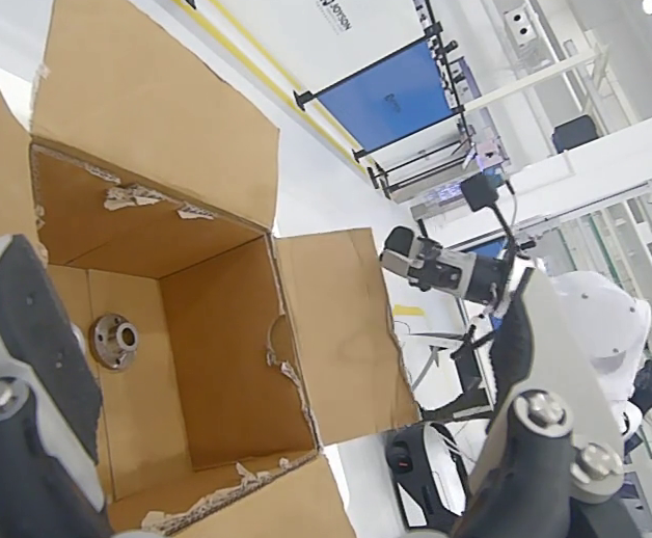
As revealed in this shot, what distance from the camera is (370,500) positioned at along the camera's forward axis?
250.0cm

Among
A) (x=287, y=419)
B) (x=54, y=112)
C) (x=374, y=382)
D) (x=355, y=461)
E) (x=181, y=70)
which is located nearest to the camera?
(x=54, y=112)

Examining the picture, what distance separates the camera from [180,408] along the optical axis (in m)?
0.56

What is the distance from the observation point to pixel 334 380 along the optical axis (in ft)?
1.81

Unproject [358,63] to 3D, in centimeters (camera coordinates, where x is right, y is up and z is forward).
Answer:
(22.6, 140.9, 338.4)

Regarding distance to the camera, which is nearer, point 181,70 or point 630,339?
point 181,70

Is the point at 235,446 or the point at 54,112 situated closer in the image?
the point at 54,112

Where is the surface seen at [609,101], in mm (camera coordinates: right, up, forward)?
(3666, 2172, 6573)

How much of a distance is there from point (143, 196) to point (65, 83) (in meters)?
0.11

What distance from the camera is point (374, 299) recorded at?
64.3 cm

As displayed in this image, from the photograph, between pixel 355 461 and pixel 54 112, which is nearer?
pixel 54 112

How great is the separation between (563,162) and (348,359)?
6.29 meters

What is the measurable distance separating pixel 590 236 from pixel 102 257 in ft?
26.62

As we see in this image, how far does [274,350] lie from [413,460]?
8.058 feet

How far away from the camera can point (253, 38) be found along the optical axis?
2910mm

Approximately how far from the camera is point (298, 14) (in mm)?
2793

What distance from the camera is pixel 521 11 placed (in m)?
6.51

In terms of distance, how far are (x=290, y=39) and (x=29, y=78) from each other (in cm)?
200.3

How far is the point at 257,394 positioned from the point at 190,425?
3.76 inches

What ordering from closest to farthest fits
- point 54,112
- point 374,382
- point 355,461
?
1. point 54,112
2. point 374,382
3. point 355,461

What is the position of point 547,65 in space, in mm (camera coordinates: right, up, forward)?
(2868, 2635, 6538)

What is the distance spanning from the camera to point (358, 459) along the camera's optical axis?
2.57m

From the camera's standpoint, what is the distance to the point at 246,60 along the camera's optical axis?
9.686 ft
